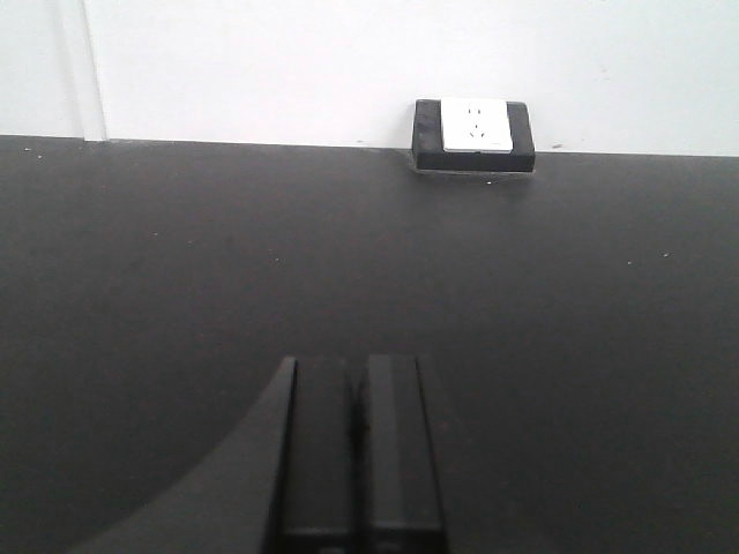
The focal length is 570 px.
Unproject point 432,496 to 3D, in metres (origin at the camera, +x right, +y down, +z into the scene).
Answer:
(0.010, 0.033, 0.077)

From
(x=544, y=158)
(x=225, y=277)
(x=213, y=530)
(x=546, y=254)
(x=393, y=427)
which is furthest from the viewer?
(x=544, y=158)

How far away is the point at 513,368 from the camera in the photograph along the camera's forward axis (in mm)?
378

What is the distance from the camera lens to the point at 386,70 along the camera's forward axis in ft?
2.468

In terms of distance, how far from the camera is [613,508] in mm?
283

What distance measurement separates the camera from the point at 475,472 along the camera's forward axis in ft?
0.270

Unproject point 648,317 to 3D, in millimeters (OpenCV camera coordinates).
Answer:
(223, 50, 436)

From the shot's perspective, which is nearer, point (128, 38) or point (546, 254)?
point (546, 254)

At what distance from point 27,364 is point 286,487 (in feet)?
1.152

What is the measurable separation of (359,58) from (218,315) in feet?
1.489

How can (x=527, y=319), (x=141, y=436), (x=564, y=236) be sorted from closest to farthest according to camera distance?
(x=141, y=436) < (x=527, y=319) < (x=564, y=236)

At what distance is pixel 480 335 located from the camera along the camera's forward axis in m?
0.410

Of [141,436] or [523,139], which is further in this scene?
[523,139]

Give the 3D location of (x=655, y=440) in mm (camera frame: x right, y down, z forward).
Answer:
(170, 106, 324)

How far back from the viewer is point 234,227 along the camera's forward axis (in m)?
0.558

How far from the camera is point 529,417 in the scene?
0.338 meters

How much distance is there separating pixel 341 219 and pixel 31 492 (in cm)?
36.7

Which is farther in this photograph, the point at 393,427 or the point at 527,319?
the point at 527,319

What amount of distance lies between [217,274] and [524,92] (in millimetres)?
508

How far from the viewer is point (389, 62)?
74.8 cm

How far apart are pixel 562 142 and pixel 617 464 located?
0.580 m

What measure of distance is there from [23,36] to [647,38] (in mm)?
794

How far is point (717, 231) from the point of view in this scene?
0.582 metres
